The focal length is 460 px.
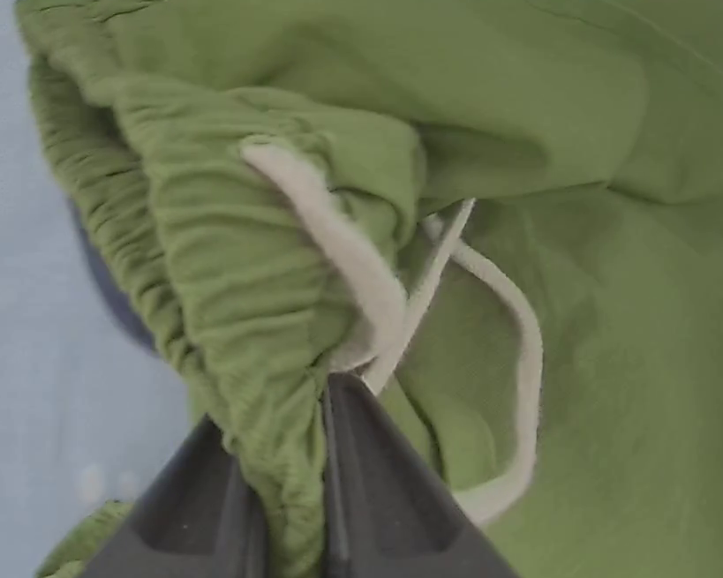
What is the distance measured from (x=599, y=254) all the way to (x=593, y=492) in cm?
8.2

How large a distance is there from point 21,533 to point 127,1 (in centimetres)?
20.8

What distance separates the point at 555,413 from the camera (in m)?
0.152

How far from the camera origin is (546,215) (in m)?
0.166

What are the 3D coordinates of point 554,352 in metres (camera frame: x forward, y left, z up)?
(0.154, -0.064, -0.023)

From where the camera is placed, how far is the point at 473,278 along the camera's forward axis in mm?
153

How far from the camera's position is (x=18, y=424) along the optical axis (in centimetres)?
16.1

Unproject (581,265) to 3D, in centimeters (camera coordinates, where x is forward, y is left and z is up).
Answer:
(16.4, -8.0, 0.5)

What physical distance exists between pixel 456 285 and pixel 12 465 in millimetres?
187

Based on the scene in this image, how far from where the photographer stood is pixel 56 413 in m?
0.167

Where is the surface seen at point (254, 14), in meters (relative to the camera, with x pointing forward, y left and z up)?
(0.103, 0.027, 0.071)

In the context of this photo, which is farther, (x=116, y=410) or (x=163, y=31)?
(x=116, y=410)

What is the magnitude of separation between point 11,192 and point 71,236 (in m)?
0.040

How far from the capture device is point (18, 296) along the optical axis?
0.550ft

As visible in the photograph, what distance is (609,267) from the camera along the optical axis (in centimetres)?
16.7

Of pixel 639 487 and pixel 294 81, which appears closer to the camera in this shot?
pixel 294 81

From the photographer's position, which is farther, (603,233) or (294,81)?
(603,233)

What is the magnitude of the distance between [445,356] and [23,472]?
170 millimetres

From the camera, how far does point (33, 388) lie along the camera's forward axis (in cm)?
16.5

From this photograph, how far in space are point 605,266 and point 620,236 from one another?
17 millimetres

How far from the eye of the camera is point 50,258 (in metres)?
0.174
